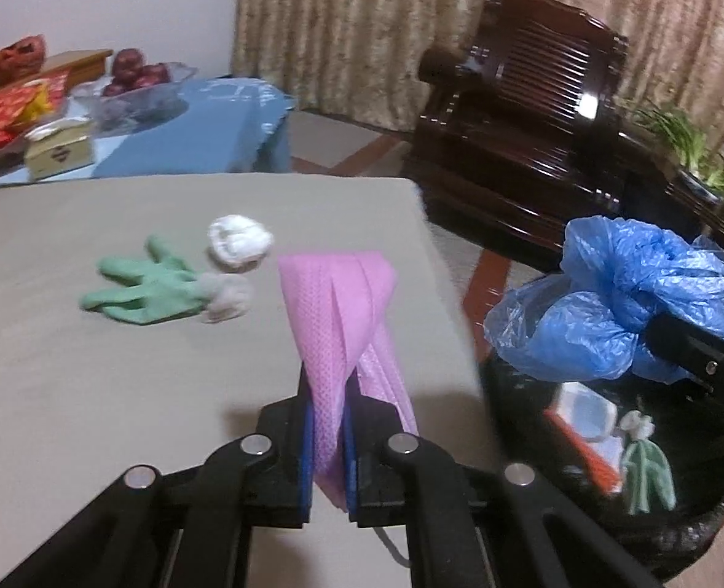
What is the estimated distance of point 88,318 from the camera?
27.2 centimetres

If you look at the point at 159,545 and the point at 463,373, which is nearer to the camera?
the point at 159,545

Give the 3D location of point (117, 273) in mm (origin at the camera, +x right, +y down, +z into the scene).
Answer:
(-227, -17, 298)

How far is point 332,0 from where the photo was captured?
1.66m

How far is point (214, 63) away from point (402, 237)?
7.574 ft

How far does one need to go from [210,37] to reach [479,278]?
83.07 inches

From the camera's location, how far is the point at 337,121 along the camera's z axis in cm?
203.5

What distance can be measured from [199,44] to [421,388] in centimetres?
239.0

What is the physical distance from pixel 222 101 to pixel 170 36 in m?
1.52

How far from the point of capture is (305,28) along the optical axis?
5.936 ft

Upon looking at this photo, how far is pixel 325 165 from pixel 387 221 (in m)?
1.26

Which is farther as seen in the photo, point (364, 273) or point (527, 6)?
point (527, 6)

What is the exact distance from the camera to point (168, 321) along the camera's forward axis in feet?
0.95

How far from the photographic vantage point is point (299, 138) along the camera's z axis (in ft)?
5.88

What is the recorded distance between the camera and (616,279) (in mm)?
140

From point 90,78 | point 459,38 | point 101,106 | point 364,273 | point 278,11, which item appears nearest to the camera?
point 364,273

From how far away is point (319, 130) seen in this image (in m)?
1.91

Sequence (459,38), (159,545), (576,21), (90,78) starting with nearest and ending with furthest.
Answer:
(159,545) → (90,78) → (576,21) → (459,38)

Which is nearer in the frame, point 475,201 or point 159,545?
point 159,545

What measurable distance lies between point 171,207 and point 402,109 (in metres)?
1.89

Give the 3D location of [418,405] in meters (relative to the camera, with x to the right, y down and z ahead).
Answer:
(0.045, 0.086, 0.279)

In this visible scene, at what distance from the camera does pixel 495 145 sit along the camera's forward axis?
115.7 centimetres

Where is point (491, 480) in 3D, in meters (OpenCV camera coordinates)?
(0.028, 0.040, 0.071)
